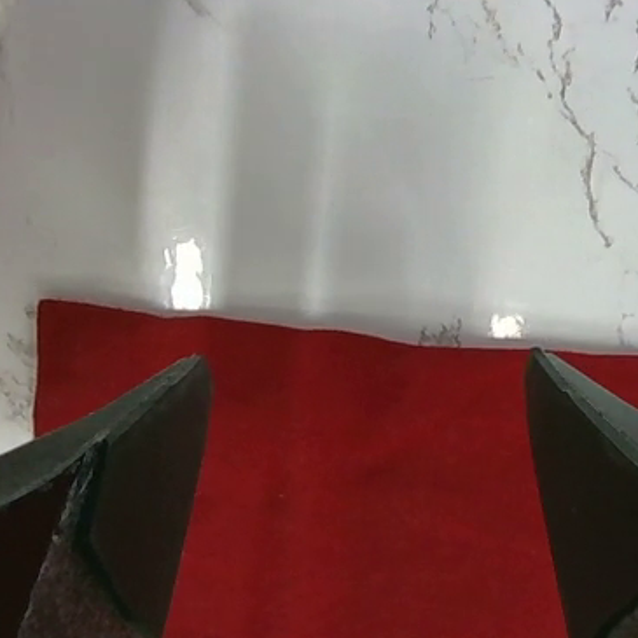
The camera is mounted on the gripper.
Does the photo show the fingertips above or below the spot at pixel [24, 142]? below
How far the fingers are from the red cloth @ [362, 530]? 68 mm
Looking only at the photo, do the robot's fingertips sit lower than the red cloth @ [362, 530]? no
